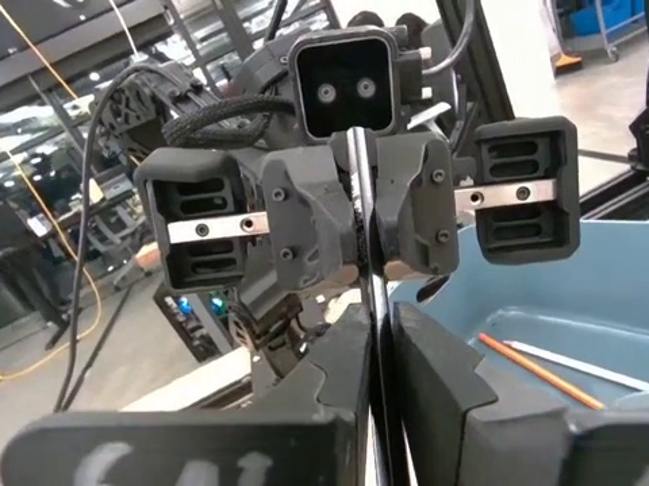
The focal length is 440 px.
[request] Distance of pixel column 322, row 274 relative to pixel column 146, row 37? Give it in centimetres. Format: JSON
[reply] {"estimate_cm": 425.9}
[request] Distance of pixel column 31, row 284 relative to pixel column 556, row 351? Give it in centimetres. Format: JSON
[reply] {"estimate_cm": 460.0}
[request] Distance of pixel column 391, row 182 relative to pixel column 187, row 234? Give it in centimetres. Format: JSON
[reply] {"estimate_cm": 9.7}
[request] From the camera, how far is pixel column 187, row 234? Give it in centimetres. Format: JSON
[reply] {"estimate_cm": 19.8}
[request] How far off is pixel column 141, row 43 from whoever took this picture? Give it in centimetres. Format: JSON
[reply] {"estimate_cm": 374.1}
